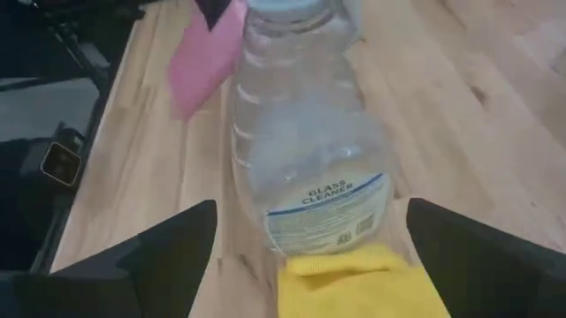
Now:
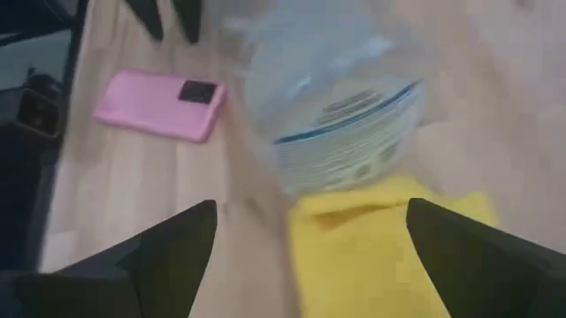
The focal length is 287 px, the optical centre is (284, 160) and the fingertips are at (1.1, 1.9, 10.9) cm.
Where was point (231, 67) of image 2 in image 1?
[234, 151]
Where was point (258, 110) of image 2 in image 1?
[256, 189]
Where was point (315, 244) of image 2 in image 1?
[302, 302]
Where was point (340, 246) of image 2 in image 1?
[325, 305]
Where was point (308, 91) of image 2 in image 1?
[296, 175]
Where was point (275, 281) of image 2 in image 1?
out of view
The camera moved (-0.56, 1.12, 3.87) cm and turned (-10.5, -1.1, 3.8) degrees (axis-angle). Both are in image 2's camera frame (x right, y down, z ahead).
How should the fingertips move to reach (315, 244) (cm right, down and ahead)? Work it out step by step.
Match in image 1: (302, 302)
Lens distortion: small
Without the rotation = (302, 302) rotated by (10.5, 1.1, -3.8) degrees = (313, 240)
Shift in y = 240 - 244 = -4 px, too small to triangulate
Depth: about 20.3 cm
Right of the camera = (x - centre x) * depth / focal length = (315 - 284) * 20.3 / 287 = 2.2 cm
Down from the camera = (y - centre y) * depth / focal length = (244 - 160) * 20.3 / 287 = 5.9 cm
Offset = (right, down, depth) - fingertips = (2.2, 5.9, 20.3) - (1.1, 1.9, 10.9) = (1.1, 4.0, 9.4) cm
Between the fingers? no
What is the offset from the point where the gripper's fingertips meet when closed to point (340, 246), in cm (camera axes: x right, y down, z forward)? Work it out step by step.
Match in image 1: (325, 305)
Lens distortion: small
Without the rotation = (325, 305) rotated by (10.5, 1.1, -3.8) degrees = (335, 241)
Shift in x = 335 - 340 = -5 px, too small to triangulate
Depth: about 19.7 cm
Right of the camera = (x - centre x) * depth / focal length = (340 - 284) * 19.7 / 287 = 3.8 cm
Down from the camera = (y - centre y) * depth / focal length = (246 - 160) * 19.7 / 287 = 5.9 cm
Offset = (right, down, depth) - fingertips = (3.8, 5.9, 19.7) - (1.1, 1.9, 10.9) = (2.7, 4.0, 8.8) cm
Between the fingers? no
